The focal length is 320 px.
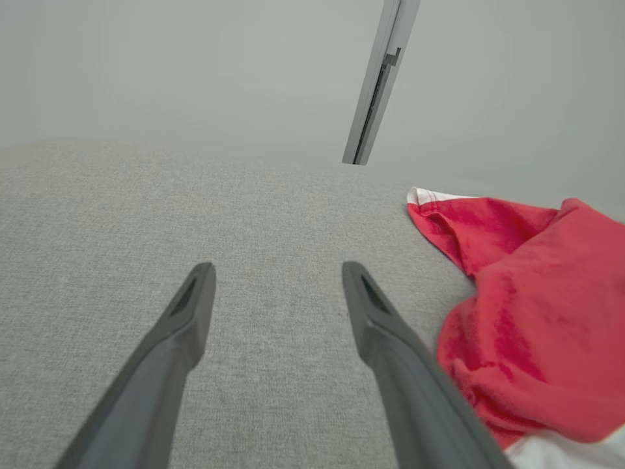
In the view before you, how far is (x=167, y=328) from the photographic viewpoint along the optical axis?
72 mm

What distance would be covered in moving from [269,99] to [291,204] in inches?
20.82

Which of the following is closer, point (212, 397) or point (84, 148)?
point (212, 397)

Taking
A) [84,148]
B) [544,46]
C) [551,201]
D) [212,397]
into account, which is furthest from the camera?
[544,46]

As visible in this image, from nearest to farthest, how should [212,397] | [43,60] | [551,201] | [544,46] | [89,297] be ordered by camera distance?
[212,397] < [89,297] < [551,201] < [43,60] < [544,46]

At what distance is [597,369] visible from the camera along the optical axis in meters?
0.17

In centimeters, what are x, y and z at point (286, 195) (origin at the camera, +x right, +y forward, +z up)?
(-2.9, 33.9, 4.1)

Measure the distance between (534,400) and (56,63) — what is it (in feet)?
3.11

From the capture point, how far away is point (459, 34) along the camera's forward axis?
2.450 feet

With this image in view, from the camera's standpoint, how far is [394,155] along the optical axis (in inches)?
34.74

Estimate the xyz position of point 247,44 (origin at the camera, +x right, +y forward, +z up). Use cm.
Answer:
(-14.4, 69.2, 41.4)

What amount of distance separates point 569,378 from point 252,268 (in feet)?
0.65

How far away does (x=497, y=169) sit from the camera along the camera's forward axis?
940 millimetres

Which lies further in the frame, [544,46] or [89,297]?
[544,46]

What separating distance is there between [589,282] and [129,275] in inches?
11.69

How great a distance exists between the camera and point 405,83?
2.587 ft

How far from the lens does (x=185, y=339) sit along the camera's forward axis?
7.3 centimetres

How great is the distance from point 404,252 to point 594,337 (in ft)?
0.45

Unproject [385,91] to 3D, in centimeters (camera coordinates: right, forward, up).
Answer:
(17.2, 79.3, 34.4)

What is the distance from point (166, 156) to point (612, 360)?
440 mm

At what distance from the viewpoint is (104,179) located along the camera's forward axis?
0.31 metres

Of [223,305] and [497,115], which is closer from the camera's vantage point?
[223,305]

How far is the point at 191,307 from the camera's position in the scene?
7.9cm
